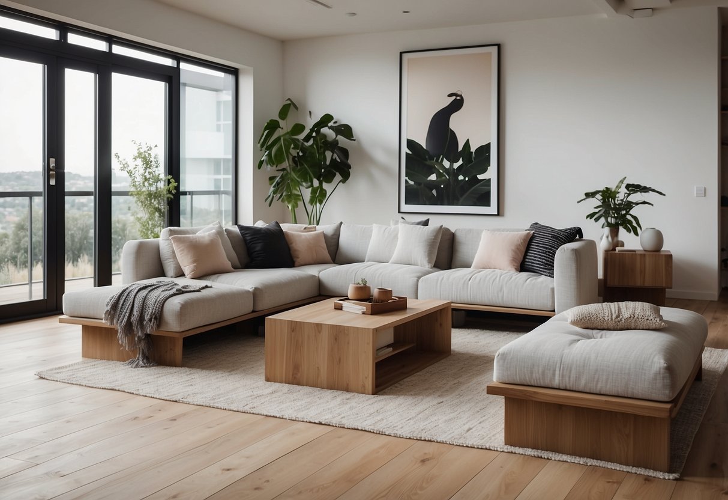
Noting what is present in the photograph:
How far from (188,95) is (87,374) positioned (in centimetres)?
417

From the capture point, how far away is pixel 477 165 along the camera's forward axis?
7332mm

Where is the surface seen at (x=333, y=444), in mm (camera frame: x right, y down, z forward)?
(-120, 776, 2768)

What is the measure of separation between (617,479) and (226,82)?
257 inches

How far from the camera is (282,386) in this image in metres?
3.61

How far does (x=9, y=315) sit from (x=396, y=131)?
431cm

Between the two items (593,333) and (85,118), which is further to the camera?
(85,118)

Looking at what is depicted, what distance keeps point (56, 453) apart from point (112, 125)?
429 centimetres

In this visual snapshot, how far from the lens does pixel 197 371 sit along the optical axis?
3926 millimetres

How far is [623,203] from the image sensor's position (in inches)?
218

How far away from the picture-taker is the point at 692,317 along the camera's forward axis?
10.9 ft

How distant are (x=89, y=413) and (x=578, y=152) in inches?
212

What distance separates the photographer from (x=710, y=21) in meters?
6.31

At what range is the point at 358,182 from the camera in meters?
8.02

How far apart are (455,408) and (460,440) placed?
0.44 metres

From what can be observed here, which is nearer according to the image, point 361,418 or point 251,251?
point 361,418

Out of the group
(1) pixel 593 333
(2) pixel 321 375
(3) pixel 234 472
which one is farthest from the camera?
(2) pixel 321 375

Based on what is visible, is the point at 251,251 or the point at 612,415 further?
the point at 251,251

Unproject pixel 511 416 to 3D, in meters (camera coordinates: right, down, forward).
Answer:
(0.57, 0.65, 2.70)

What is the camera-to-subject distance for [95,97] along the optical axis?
614 cm

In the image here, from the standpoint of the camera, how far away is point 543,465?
252 centimetres

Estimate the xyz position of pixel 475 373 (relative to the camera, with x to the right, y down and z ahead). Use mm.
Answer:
(625, 691, 3875)

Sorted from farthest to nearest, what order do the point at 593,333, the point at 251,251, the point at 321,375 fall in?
the point at 251,251 > the point at 321,375 > the point at 593,333
